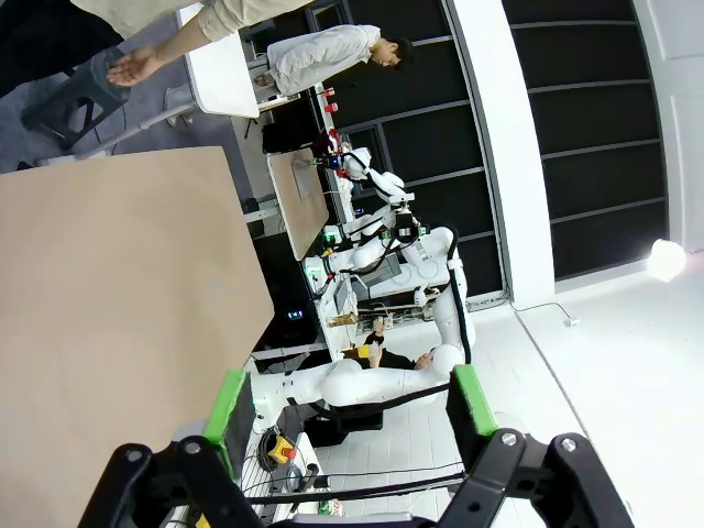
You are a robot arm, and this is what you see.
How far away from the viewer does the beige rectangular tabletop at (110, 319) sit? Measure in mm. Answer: 595 millimeters
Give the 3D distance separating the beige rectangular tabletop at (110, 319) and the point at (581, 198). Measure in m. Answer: 5.463 meters
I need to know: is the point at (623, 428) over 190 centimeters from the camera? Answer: Yep
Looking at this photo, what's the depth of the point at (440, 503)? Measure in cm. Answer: 240.1 centimeters
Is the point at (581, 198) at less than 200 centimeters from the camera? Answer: Nope
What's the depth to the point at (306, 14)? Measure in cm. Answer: 414.3 centimeters
